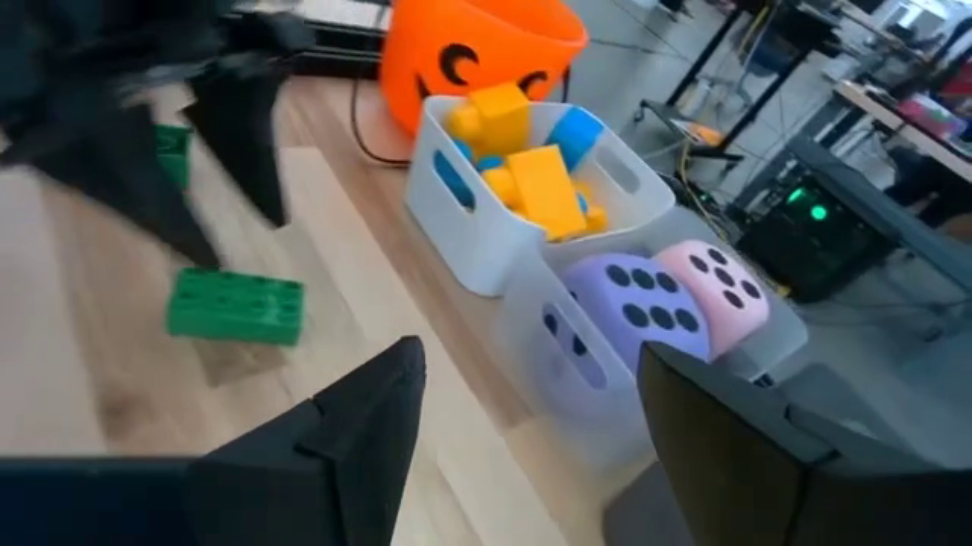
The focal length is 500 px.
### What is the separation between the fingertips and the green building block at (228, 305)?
20.2 centimetres.

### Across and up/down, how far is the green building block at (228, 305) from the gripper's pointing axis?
14.3 centimetres left / 4.8 centimetres down.

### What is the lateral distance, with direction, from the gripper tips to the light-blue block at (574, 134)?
6.1 centimetres right.

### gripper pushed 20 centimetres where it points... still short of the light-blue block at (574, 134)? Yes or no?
Yes.

